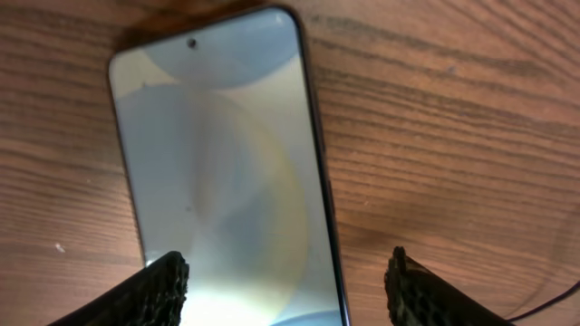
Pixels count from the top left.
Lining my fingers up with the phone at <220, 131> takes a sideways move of 2 cm to the left.
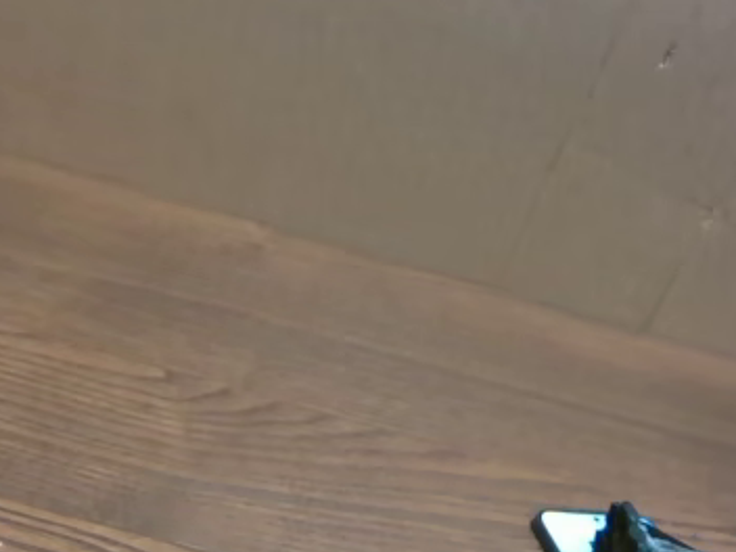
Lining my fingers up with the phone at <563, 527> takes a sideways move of 15 cm to the right.
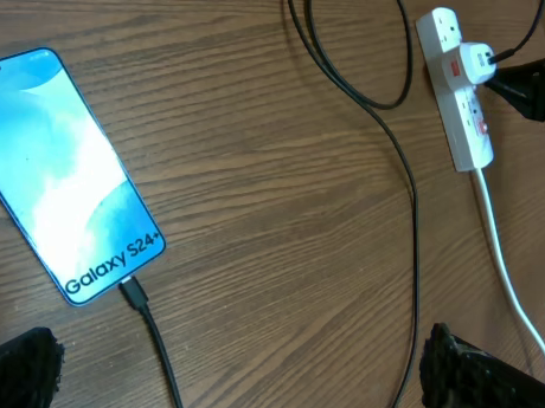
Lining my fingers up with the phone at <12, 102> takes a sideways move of 14 cm to the left.
